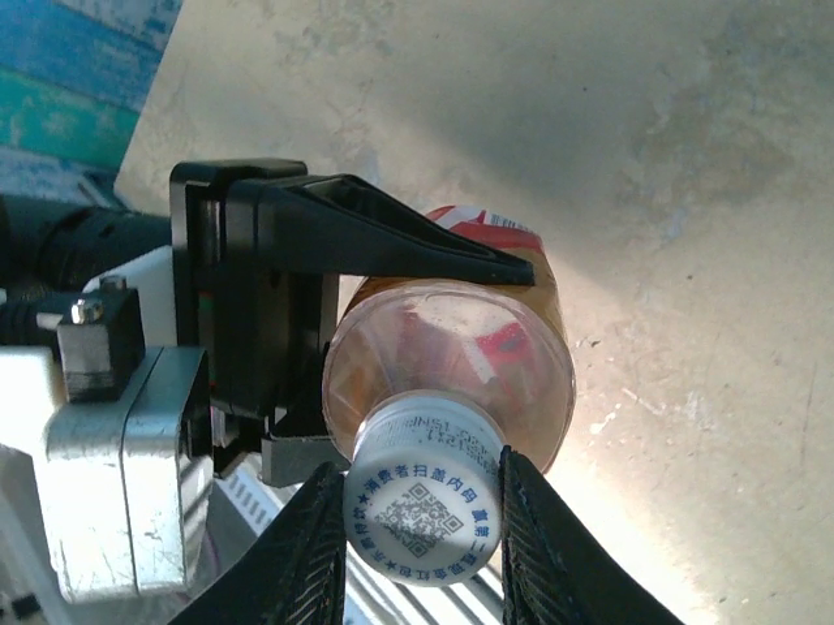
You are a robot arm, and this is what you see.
**Question:** I'd like the distance from the camera to the white cap at (424, 507). Use inches.
**Answer:** 3.4 inches

